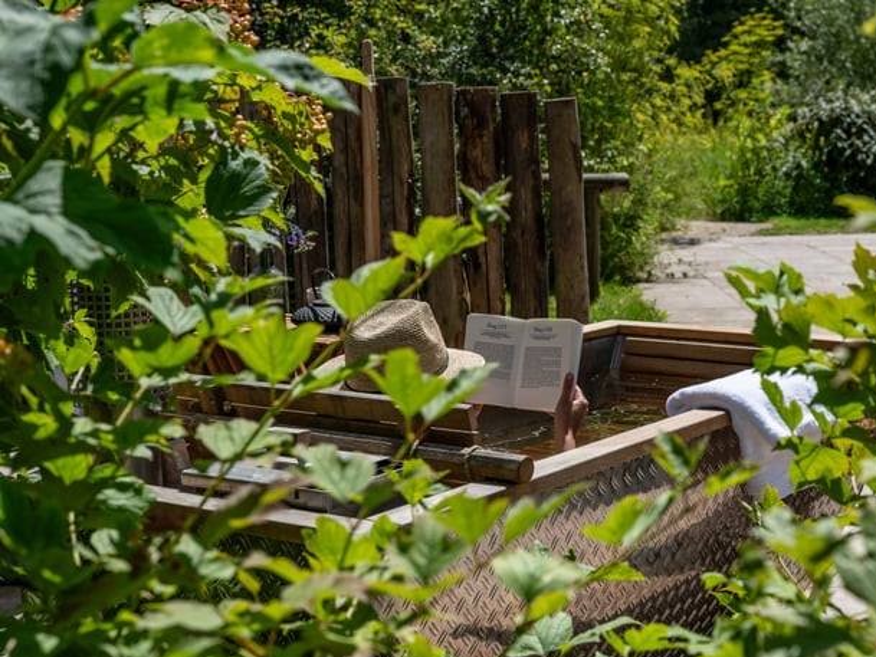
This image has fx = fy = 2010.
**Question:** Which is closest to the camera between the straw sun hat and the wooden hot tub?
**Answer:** wooden hot tub

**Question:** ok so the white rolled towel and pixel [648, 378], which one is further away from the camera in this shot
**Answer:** pixel [648, 378]

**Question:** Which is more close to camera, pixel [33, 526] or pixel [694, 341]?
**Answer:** pixel [33, 526]

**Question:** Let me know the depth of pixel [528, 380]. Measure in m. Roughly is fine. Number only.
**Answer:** 5.3

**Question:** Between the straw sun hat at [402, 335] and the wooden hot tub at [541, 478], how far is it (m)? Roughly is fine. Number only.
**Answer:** 0.9

